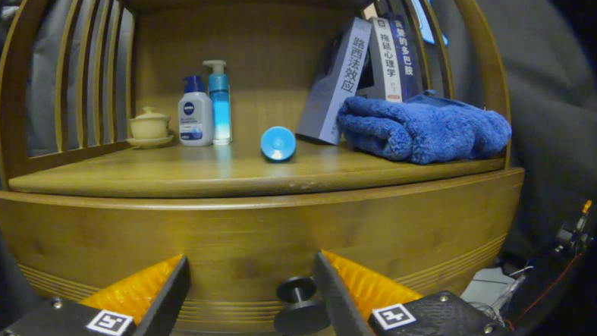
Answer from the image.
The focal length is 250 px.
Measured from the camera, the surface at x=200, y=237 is 5.1 inches away.
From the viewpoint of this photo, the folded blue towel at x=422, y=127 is 7.3 inches away.
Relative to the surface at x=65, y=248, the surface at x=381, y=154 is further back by 5.0 inches.
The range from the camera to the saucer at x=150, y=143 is 14.0 inches.
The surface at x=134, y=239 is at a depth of 4.7 inches.
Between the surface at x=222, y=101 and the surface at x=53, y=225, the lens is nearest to the surface at x=53, y=225.
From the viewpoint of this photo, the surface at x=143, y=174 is 6.2 inches away.
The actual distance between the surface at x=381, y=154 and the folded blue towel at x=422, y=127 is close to 2.3 inches.
